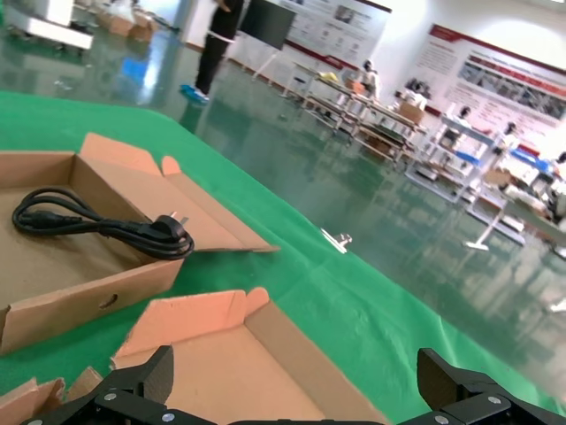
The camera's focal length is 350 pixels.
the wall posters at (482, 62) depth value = 15.7 ft.
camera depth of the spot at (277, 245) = 2.0 ft.
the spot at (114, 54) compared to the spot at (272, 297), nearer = The spot at (272, 297).
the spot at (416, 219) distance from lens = 11.5 ft.
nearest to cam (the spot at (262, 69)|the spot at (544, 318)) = The spot at (544, 318).
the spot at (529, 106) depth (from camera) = 14.9 ft.
